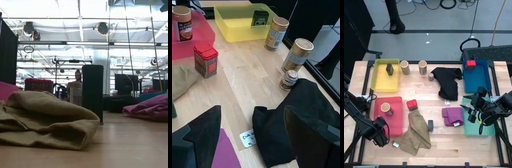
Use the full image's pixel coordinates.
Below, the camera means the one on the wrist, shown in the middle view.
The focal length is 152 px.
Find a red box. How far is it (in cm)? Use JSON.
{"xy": [206, 59], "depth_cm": 39.4}
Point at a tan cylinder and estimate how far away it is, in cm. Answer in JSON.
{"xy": [181, 23], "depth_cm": 47.4}
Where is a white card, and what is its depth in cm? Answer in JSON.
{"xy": [248, 139], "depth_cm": 35.6}
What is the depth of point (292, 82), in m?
0.445
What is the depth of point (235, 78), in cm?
47.4
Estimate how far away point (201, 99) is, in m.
0.405
